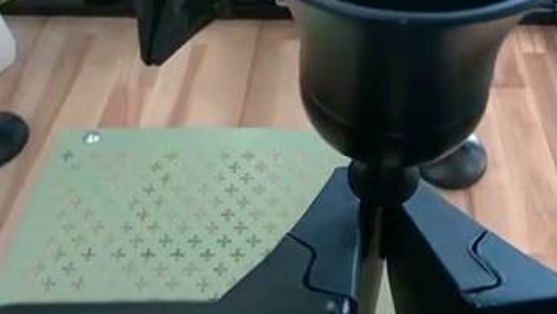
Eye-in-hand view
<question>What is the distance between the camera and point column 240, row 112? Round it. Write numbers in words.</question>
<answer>Fifty-two centimetres</answer>
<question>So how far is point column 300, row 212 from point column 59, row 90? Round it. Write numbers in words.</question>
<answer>Thirty-seven centimetres</answer>
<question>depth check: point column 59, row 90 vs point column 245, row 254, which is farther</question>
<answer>Point column 59, row 90</answer>
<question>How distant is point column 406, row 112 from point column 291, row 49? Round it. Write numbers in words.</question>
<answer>Fifty-one centimetres</answer>
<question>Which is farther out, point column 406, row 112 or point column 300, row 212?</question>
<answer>Point column 300, row 212</answer>
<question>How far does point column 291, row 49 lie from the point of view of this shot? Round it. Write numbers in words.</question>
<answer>Fifty-seven centimetres</answer>
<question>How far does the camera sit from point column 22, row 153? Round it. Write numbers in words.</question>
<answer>Fifty-one centimetres</answer>
